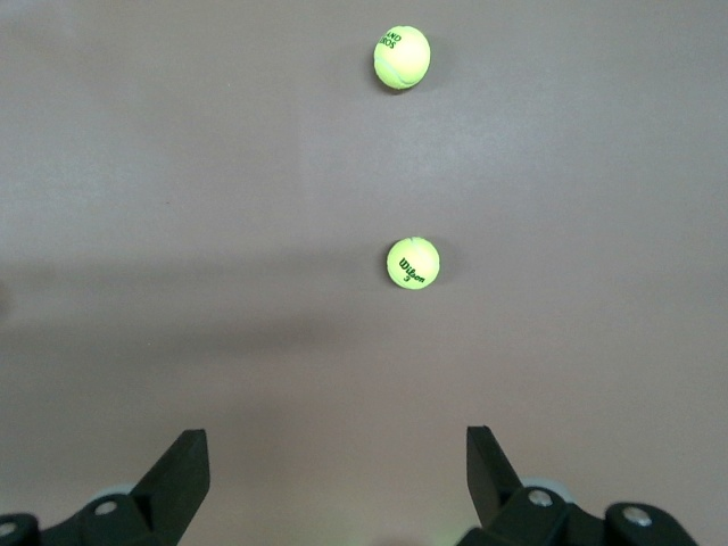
Input: What distance separates the tennis ball at x=403, y=48 from the camera?
Output: around 50.0 cm
Input: Is the tennis ball at x=403, y=48's width under 3 cm?
Output: no
